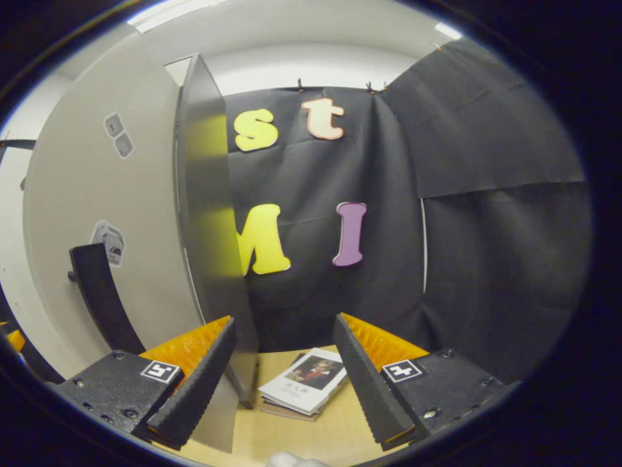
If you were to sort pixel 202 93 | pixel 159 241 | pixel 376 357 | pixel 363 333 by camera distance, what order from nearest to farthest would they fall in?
pixel 376 357 → pixel 363 333 → pixel 159 241 → pixel 202 93

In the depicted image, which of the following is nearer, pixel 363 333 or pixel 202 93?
pixel 363 333

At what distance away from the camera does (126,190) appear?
0.154 m

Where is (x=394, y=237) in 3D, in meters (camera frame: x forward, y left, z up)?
(0.835, -0.360, -0.015)

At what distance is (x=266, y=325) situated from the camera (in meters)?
0.822

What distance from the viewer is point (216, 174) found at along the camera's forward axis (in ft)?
1.427

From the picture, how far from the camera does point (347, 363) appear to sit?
103 millimetres

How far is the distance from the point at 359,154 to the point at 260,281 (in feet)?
2.386

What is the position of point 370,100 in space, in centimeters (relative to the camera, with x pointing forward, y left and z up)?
(79.6, -32.4, 74.2)

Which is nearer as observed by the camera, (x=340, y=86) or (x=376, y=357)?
(x=376, y=357)

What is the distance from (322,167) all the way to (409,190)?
1.257ft

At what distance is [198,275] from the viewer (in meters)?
0.280

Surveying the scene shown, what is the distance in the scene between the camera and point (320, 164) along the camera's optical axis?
0.803 metres

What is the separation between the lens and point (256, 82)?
2.564ft

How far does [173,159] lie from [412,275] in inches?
37.94

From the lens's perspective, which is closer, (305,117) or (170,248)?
(170,248)

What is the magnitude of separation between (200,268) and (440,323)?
1002 mm

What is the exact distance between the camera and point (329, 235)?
2.686 feet

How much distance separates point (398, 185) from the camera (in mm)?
808

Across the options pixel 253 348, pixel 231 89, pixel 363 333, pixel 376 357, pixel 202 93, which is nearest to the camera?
pixel 376 357

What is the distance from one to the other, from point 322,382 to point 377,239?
0.639 metres

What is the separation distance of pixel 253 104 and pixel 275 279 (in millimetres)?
921

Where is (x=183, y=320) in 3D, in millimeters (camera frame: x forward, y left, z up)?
(231, 177, -141)
